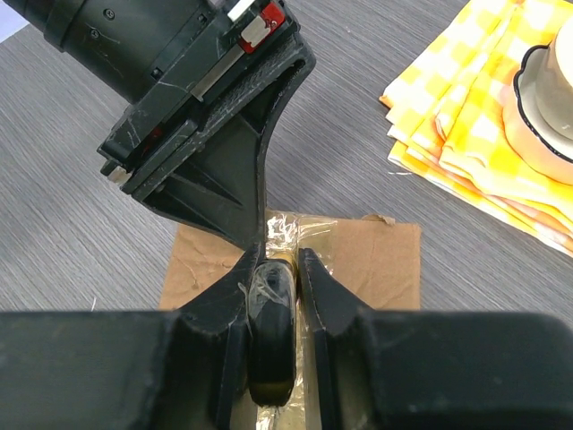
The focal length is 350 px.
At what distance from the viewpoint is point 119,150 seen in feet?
0.468

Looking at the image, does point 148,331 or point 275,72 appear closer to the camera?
point 148,331

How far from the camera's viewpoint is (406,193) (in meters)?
0.314

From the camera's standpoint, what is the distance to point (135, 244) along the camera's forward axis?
0.307m

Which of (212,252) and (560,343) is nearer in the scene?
(560,343)

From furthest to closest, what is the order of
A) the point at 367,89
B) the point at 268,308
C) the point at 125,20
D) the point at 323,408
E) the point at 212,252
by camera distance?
1. the point at 367,89
2. the point at 212,252
3. the point at 125,20
4. the point at 268,308
5. the point at 323,408

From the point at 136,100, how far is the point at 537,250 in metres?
0.322

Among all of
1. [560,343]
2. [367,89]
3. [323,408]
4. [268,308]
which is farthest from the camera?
[367,89]

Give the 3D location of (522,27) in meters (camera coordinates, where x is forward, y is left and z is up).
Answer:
(0.344, -0.232, 0.185)

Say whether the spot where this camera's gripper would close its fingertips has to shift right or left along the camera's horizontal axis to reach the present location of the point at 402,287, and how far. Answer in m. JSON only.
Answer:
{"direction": "right", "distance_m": 0.067}

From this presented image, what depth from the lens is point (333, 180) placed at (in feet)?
1.053

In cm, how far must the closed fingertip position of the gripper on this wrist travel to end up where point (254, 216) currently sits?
4.8

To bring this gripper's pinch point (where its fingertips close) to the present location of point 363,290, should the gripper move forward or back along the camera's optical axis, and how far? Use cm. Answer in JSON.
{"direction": "forward", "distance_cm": 4.7}

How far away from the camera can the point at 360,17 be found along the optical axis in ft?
1.263

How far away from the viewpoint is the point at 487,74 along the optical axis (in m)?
0.336

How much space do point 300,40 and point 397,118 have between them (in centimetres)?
22.9

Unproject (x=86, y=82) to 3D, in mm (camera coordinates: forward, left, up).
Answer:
(368, 214, 140)

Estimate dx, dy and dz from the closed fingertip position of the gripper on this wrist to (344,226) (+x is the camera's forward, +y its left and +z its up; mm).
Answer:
(59, -36, 11)

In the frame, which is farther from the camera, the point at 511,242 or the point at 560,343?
the point at 511,242

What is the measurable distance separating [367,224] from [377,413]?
0.181 m

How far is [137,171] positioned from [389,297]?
14.4 cm

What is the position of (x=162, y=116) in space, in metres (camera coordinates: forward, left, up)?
(0.135, 0.049, 0.038)

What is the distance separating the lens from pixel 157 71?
0.132 metres

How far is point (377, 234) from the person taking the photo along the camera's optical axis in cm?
20.6

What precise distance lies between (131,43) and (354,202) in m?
0.226

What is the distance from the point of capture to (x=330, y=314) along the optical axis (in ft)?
0.253

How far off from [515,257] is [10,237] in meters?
0.442
